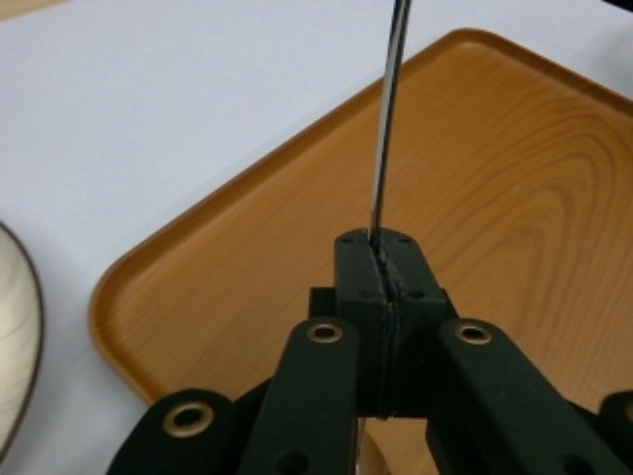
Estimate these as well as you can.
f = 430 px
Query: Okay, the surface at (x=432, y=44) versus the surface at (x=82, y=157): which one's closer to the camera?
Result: surface at (x=82, y=157)
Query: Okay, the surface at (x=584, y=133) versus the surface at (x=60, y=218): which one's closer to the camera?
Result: surface at (x=60, y=218)
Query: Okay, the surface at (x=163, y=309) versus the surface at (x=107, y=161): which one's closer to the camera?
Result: surface at (x=163, y=309)
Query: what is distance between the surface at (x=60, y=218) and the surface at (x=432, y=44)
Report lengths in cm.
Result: 30.0
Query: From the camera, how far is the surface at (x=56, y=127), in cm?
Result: 27.1
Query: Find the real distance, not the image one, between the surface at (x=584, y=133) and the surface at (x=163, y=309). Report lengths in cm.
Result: 31.6
